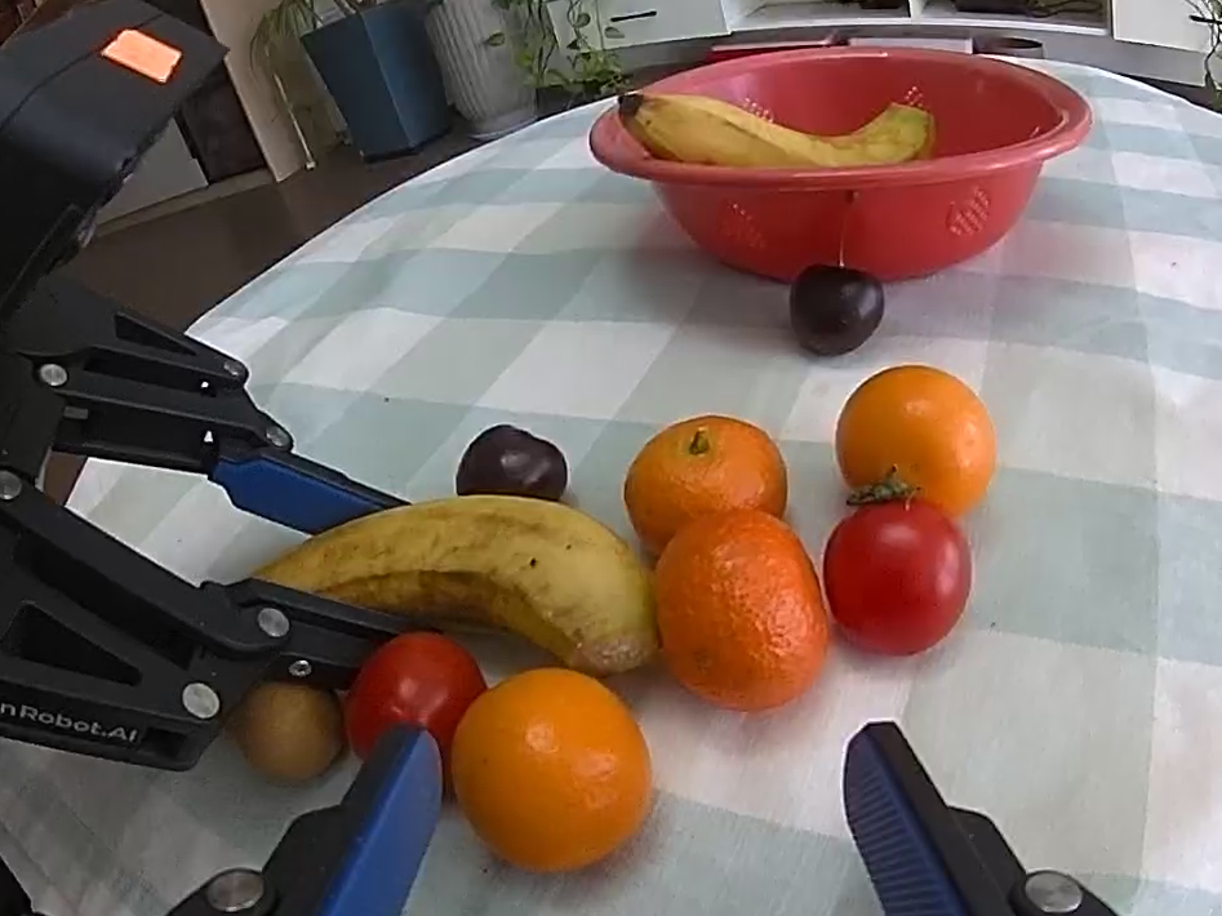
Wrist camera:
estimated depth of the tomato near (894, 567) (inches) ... 5.8
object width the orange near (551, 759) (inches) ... 1.4
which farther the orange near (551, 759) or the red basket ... red basket
